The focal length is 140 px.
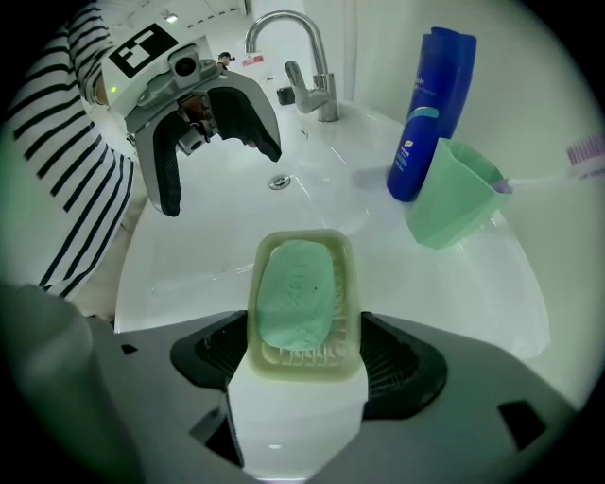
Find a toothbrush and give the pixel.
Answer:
[586,152]

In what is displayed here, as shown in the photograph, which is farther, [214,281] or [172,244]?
[172,244]

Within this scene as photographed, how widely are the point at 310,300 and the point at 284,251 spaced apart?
35 millimetres

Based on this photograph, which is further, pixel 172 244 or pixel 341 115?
pixel 172 244

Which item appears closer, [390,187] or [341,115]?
[390,187]

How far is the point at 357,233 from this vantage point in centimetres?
14.9

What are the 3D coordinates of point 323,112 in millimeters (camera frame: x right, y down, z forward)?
(46, -297, 256)

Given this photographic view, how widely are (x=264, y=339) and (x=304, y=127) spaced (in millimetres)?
400

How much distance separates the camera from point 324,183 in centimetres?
28.1

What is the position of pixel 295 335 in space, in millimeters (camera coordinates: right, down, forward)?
(-5, 54, 75)

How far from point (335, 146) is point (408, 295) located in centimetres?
24.4

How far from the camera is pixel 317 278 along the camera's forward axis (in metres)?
0.087

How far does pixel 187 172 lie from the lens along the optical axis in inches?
13.19

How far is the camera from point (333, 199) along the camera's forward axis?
26.0cm

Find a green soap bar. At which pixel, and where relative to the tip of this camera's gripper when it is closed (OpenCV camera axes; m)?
[294,292], offset (0.001, -0.023, -0.022)

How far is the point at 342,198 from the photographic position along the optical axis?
0.224m

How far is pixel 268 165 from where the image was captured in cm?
44.3

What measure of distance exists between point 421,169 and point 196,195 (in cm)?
51.5

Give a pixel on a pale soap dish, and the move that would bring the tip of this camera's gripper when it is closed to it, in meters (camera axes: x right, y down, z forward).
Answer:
[302,327], offset (0.007, -0.004, -0.030)

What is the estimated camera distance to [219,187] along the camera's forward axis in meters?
0.408
